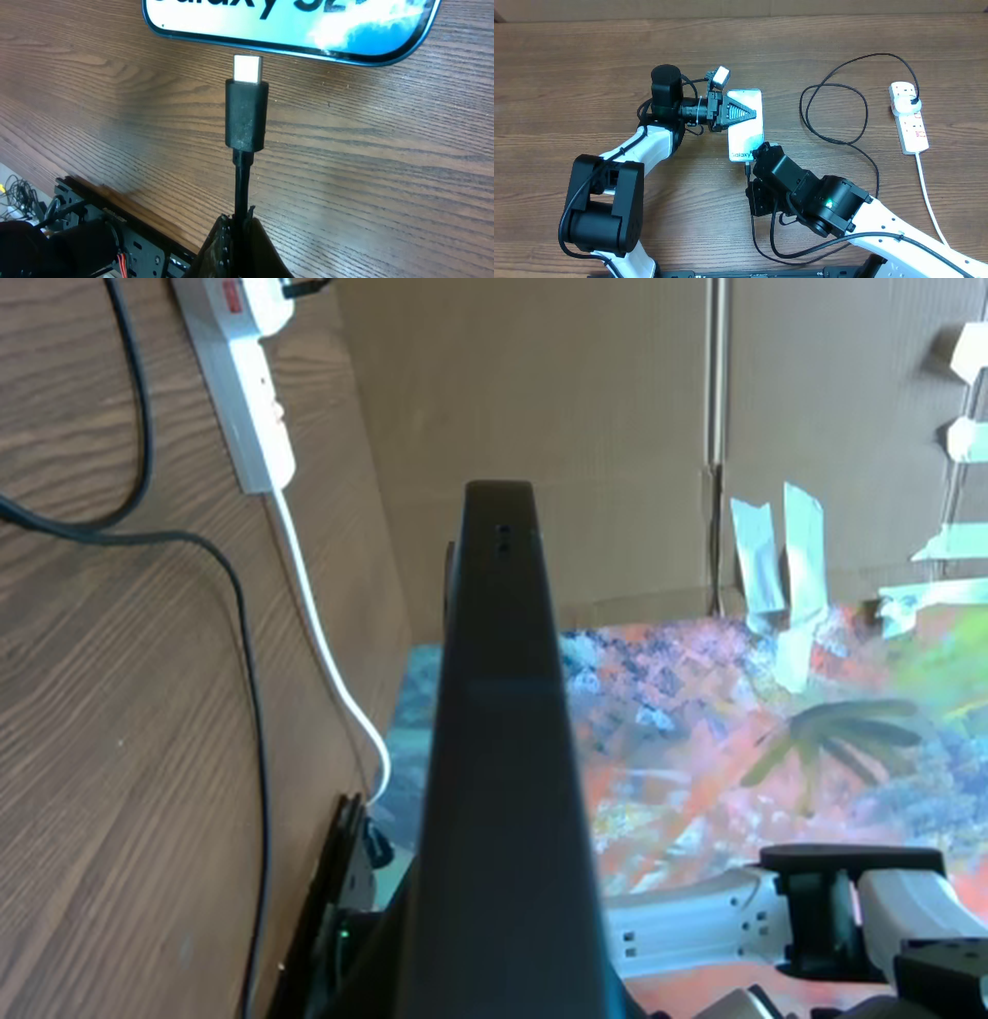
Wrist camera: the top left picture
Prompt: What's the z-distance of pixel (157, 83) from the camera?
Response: Its depth is about 12.8in.

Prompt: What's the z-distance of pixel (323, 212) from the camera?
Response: Its depth is about 9.5in.

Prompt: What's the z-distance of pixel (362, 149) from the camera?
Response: Its depth is about 8.8in.

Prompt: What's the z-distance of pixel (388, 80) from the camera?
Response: Its depth is about 8.3in.

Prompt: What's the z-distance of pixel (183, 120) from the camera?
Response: Its depth is about 12.2in.

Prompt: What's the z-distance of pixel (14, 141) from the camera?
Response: Its depth is about 19.6in.

